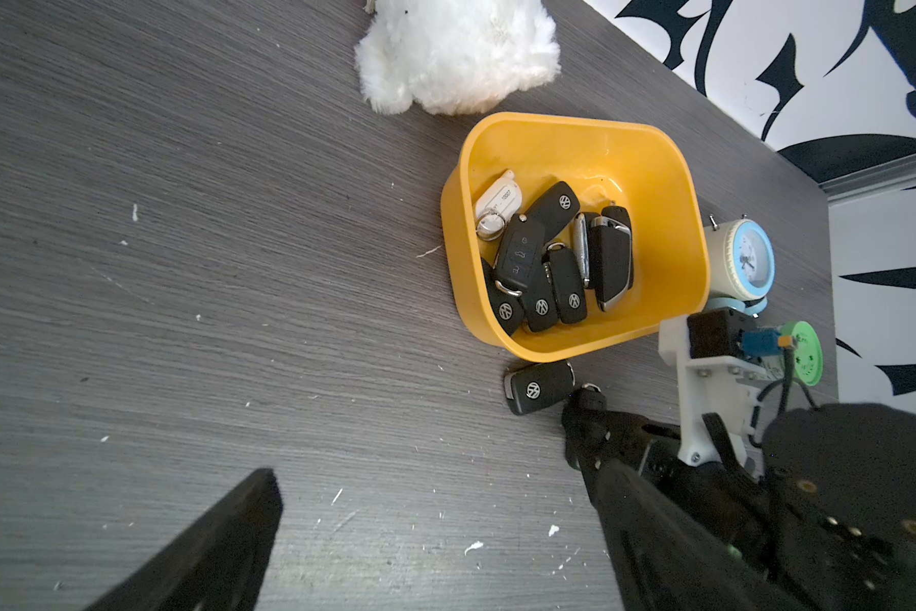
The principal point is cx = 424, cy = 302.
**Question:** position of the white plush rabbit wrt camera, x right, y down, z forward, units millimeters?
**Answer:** (9, -151, 228)

